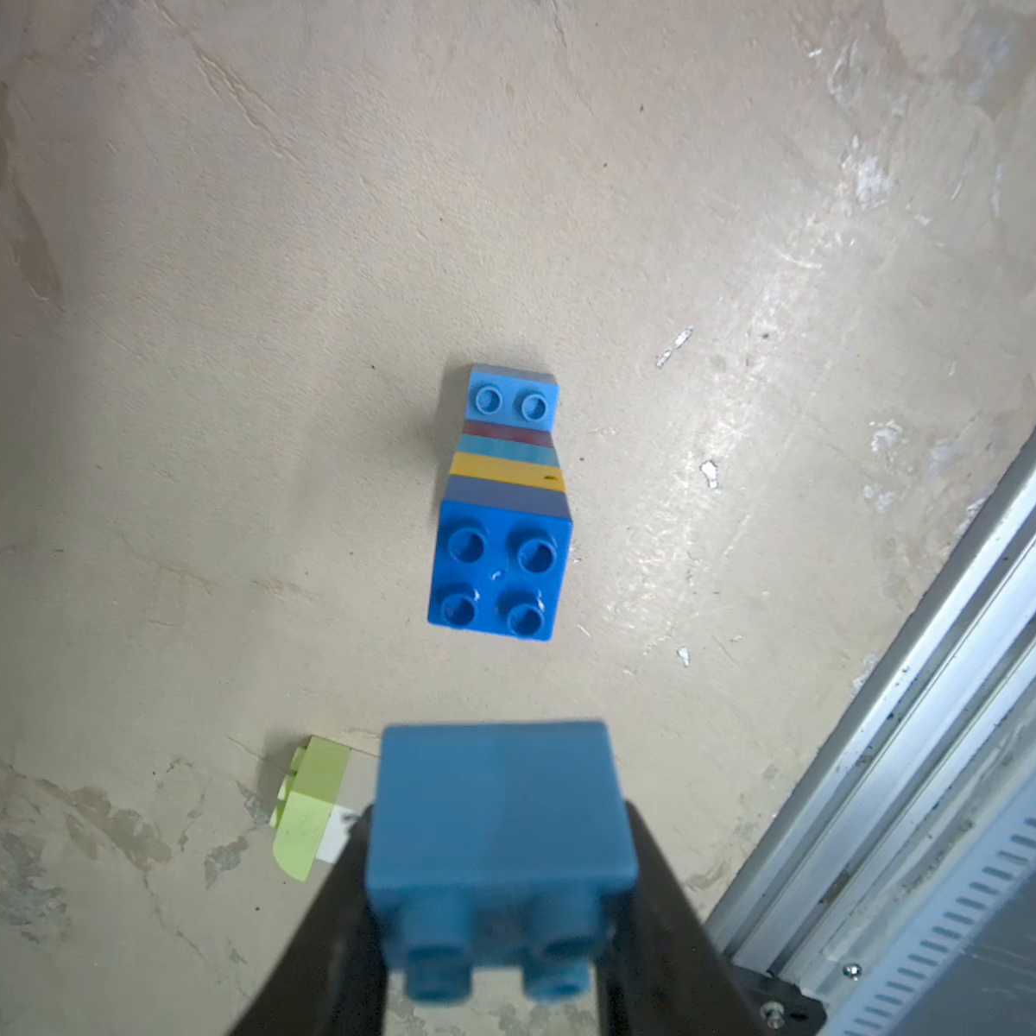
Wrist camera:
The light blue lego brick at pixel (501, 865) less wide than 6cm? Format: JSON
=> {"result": true}
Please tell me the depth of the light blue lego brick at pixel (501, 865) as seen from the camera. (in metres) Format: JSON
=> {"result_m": 0.068}
